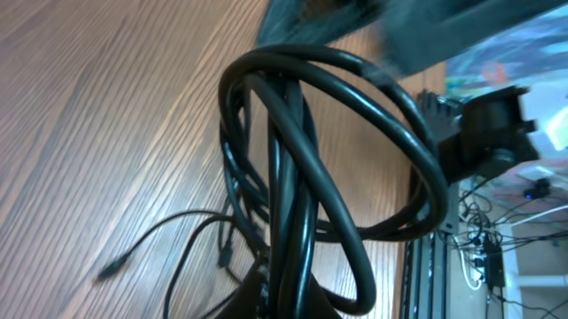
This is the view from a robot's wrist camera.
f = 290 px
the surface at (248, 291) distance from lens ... 6.4 cm.
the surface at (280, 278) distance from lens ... 7.3 cm.
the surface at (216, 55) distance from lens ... 43.6 cm.
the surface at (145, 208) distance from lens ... 33.1 cm.
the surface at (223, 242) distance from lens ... 34.1 cm.
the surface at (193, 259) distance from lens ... 32.6 cm.
